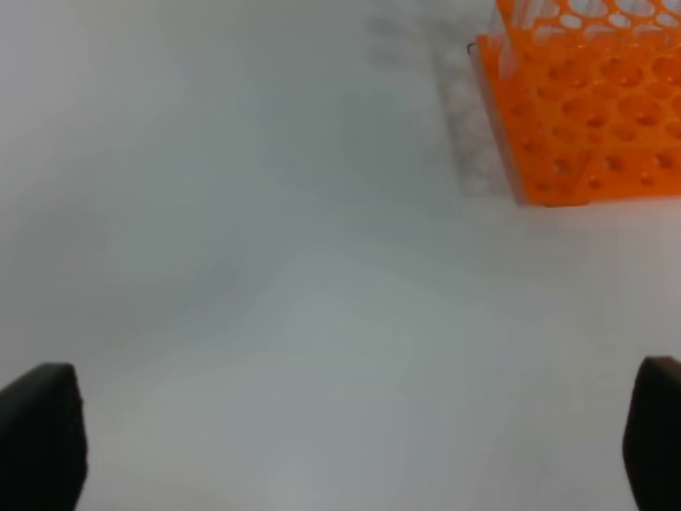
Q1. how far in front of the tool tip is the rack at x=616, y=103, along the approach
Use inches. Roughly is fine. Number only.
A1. 15

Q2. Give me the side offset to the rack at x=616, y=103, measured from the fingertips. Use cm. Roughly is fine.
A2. right by 19

